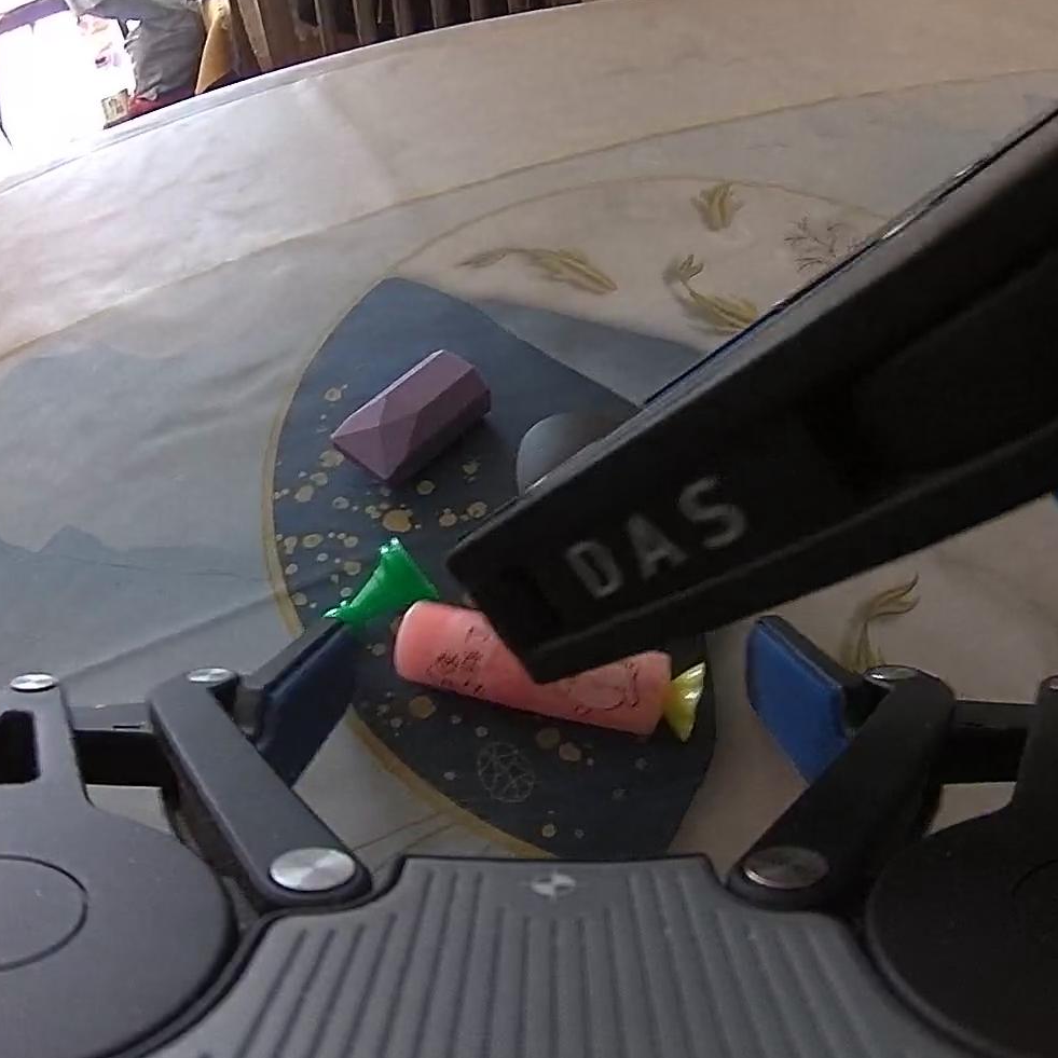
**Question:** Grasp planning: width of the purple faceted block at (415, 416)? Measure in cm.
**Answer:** 2.1 cm

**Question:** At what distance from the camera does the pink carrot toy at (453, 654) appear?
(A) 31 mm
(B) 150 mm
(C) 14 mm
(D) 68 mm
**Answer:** (B)

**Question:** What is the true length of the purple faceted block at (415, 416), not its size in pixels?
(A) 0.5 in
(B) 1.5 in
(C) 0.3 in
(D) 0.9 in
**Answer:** (B)

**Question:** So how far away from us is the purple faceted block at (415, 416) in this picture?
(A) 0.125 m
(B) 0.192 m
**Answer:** (B)

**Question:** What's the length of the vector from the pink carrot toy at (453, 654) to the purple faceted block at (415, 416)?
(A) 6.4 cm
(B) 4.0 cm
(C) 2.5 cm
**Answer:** (A)

